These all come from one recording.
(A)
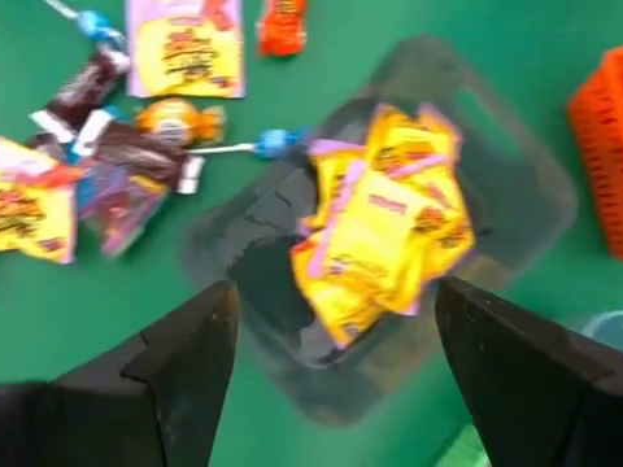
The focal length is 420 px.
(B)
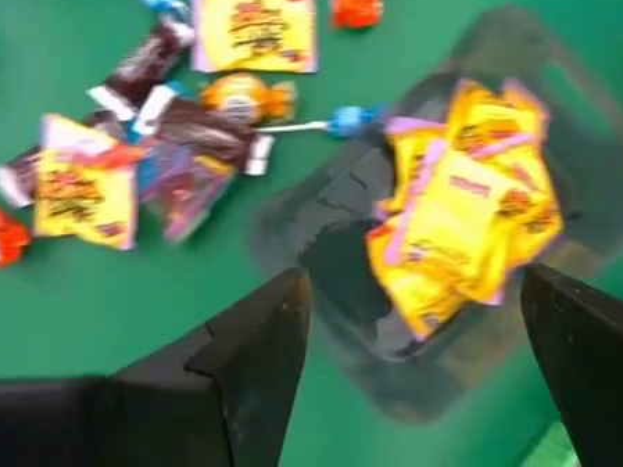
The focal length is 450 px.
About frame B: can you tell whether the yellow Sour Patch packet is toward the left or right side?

left

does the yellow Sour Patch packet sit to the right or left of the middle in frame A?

left

